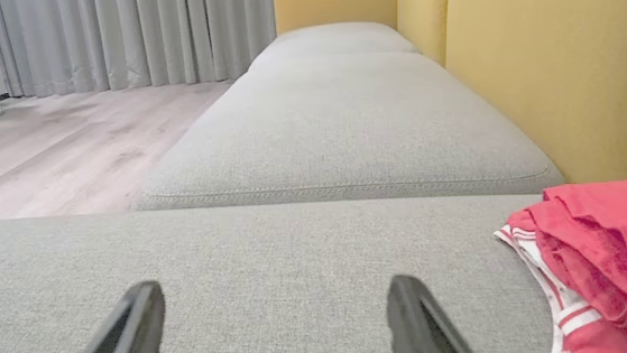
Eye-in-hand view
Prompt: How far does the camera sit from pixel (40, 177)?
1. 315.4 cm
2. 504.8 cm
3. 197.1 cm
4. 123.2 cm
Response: 3. 197.1 cm

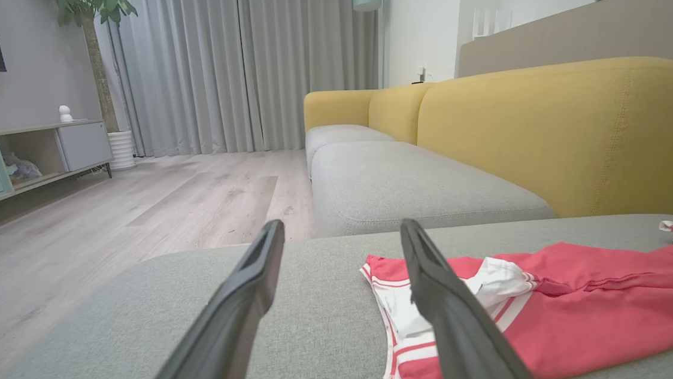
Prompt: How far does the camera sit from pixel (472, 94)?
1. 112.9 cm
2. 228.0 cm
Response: 1. 112.9 cm

